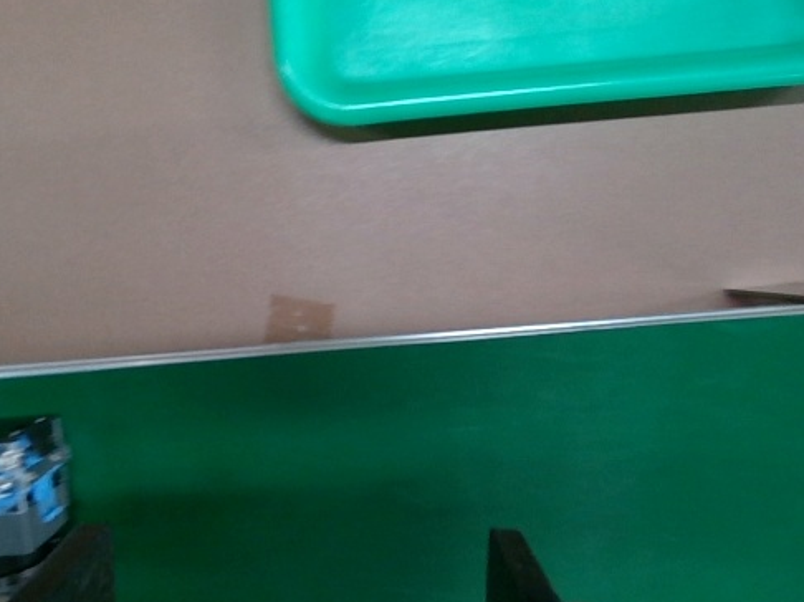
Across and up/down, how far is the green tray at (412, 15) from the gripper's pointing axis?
Move the gripper 4.0 centimetres right and 17.3 centimetres up.

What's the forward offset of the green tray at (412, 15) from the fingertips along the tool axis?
13.1 centimetres or so.

